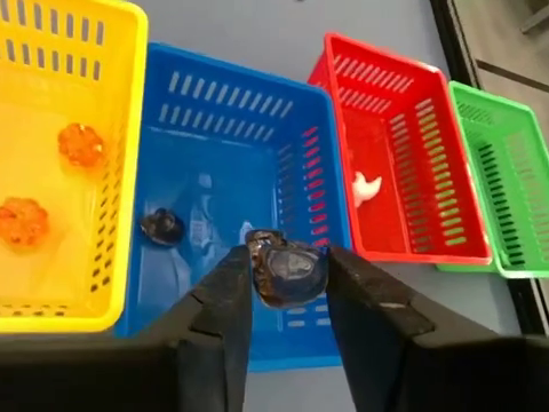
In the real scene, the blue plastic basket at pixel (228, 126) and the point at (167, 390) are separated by 8 inches, point to point.
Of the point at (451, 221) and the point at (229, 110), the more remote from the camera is the point at (451, 221).
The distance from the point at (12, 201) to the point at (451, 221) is 11 inches.
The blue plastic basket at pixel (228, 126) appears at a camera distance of 9 inches.
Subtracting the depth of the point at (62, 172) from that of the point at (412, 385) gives -5 inches.
